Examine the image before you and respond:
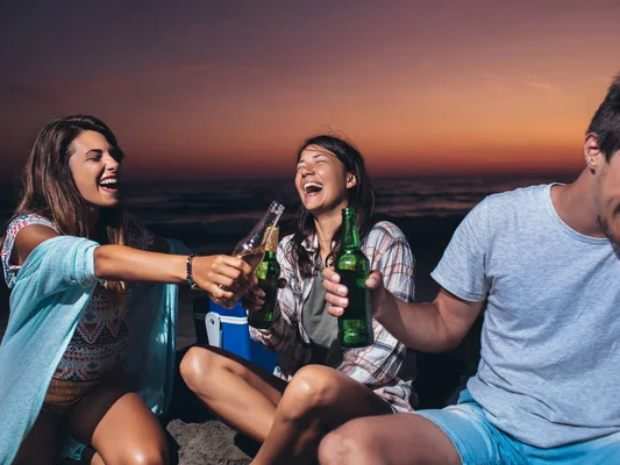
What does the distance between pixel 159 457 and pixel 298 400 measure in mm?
872

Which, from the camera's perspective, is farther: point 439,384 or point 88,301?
point 439,384

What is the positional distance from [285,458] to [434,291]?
4022 millimetres

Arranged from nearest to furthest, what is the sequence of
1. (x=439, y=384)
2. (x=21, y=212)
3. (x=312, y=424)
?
1. (x=312, y=424)
2. (x=21, y=212)
3. (x=439, y=384)

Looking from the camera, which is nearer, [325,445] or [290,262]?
[325,445]

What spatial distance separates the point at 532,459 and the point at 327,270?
3.25 feet

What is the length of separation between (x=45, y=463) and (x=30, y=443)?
0.47ft

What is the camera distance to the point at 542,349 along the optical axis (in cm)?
212

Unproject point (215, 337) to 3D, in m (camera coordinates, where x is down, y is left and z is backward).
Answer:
(0.69, 0.62, -3.84)

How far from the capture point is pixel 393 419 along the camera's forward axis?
2003mm

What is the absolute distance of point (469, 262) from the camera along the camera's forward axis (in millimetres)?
2260

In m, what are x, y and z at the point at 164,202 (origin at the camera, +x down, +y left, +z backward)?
(-1.19, 5.85, -23.52)

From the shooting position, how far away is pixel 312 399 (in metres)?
2.30

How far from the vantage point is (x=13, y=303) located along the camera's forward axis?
2789mm

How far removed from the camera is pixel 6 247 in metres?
2.85

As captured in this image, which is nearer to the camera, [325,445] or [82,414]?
[325,445]

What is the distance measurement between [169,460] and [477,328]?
2720 millimetres

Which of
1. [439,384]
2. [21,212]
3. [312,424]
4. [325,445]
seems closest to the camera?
[325,445]

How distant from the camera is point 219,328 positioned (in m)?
3.78

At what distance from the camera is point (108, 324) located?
3.06 metres

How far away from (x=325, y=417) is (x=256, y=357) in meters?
1.40

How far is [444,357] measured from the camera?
4.30 m

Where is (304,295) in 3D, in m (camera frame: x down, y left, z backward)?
(0.35, 0.03, -3.19)
